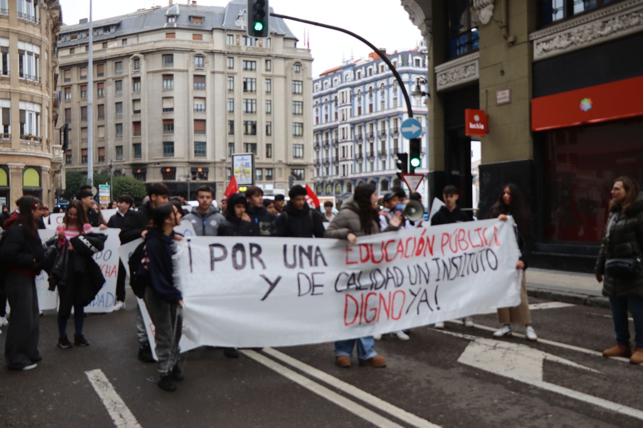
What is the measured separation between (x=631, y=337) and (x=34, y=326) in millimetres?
6959

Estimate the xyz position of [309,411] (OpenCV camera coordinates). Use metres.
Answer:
(-0.09, 1.57, 5.08)

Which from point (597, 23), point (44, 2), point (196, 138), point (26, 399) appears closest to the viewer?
point (26, 399)

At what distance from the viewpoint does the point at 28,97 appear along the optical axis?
4244 centimetres

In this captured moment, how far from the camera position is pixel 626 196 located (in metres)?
6.57

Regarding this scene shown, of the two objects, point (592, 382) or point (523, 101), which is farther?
point (523, 101)

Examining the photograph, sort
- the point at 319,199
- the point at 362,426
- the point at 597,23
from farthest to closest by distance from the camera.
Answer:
1. the point at 319,199
2. the point at 597,23
3. the point at 362,426

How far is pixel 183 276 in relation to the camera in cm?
580

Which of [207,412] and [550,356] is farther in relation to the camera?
[550,356]

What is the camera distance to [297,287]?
248 inches

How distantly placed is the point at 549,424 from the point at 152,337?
3.87 meters

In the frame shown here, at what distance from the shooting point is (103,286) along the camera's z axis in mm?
10203

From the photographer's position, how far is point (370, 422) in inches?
189

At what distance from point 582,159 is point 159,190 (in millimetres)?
10759

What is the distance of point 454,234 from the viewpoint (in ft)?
24.2

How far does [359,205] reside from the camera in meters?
6.59

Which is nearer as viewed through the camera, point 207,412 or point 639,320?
point 207,412

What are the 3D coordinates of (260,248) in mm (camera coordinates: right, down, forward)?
(-596, 333, 6215)

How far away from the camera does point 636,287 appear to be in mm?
6500

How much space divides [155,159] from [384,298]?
75673mm

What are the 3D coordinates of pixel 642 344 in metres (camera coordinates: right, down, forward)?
(3.31, 1.35, 6.60)

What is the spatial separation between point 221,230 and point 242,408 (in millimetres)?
2933

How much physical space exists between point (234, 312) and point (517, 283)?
3547 millimetres
